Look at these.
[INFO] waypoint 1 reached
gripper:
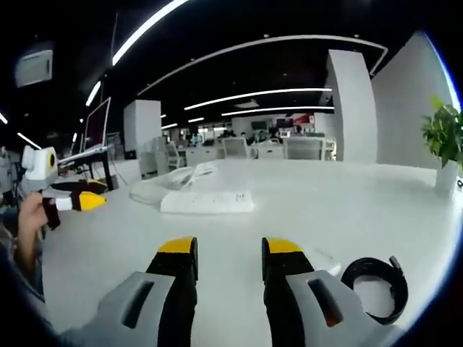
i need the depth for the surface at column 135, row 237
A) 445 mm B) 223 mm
B
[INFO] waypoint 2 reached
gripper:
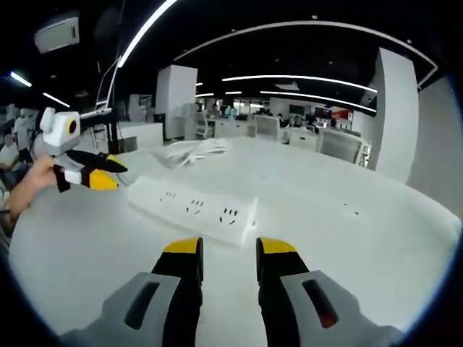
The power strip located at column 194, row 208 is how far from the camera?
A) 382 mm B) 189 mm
B
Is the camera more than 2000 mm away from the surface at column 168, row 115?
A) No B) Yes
B
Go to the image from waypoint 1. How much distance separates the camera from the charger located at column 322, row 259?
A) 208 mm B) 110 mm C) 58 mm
B
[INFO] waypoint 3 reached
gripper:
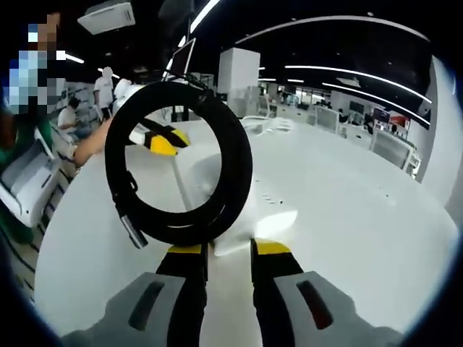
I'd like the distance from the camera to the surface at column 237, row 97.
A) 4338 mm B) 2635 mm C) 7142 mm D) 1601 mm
A
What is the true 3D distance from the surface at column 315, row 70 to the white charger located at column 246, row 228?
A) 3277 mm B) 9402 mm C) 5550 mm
C
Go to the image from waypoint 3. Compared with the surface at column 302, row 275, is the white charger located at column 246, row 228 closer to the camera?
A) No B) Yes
A
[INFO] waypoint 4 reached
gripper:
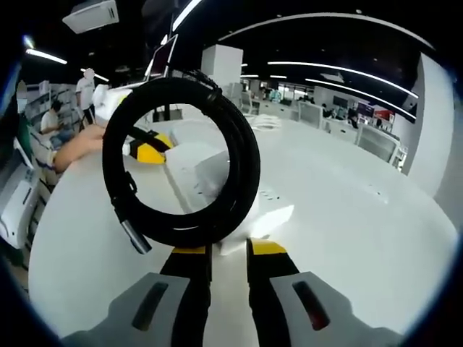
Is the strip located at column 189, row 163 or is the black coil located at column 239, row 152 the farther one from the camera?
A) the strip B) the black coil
A
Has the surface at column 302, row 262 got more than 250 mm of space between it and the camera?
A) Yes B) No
B
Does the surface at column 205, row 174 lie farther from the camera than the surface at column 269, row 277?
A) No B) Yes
B
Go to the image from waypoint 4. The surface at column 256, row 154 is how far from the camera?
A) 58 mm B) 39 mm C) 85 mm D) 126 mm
C
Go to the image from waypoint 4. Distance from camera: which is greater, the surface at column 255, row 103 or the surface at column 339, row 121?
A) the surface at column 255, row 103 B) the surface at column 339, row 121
A
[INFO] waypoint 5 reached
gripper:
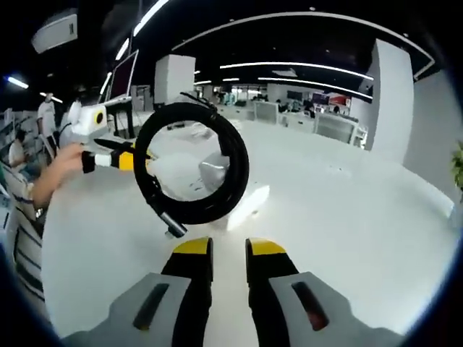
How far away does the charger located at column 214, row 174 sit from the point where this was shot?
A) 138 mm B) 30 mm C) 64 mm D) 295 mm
A
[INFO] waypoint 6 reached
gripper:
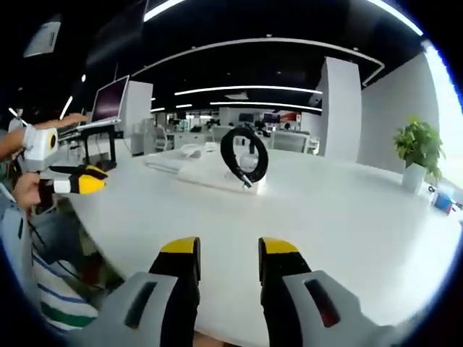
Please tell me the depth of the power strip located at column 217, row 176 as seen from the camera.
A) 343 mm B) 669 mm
A
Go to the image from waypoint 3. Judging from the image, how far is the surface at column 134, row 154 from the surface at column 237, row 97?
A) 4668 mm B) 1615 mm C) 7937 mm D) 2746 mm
A
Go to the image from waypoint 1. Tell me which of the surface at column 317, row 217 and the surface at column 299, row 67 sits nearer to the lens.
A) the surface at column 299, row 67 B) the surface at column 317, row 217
B
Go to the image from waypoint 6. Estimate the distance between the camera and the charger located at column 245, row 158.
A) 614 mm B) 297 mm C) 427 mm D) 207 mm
B
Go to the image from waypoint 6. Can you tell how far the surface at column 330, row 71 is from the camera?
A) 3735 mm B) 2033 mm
B
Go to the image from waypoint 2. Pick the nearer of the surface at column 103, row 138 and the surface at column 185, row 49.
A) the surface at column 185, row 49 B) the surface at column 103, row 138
B
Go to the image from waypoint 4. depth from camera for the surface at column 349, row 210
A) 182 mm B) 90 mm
A
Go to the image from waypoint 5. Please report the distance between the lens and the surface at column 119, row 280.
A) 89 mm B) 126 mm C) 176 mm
A
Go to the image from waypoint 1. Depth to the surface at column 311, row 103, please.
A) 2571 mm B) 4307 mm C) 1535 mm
B
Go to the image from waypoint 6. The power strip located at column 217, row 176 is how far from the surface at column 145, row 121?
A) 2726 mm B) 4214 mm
B
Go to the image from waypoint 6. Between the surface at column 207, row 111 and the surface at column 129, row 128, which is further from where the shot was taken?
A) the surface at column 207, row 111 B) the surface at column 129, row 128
A
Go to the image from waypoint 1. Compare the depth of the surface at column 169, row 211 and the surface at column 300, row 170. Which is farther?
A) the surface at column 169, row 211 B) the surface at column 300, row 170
B
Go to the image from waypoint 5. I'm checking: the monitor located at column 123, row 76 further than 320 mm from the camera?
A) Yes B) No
A
